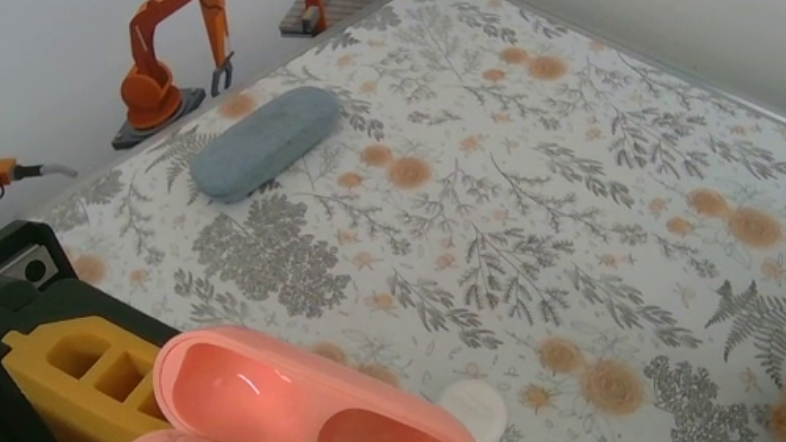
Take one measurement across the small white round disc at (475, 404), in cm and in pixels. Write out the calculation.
True size ≈ 4.4 cm
Edge pixels: (453, 384), (503, 430)
Size in the image = sqrt((503 - 453)^2 + (430 - 384)^2) = 68 px
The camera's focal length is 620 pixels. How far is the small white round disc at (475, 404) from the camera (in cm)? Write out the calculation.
Depth = focal length * true size / size in the image = 620 * 4.4 / 68 = 40.1 cm
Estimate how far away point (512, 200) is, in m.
0.548
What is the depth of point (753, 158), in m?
0.548
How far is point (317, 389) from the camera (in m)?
0.103
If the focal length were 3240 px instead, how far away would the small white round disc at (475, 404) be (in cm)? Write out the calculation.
Depth = focal length * true size / size in the image = 3240 * 4.4 / 68 = 209.6 cm
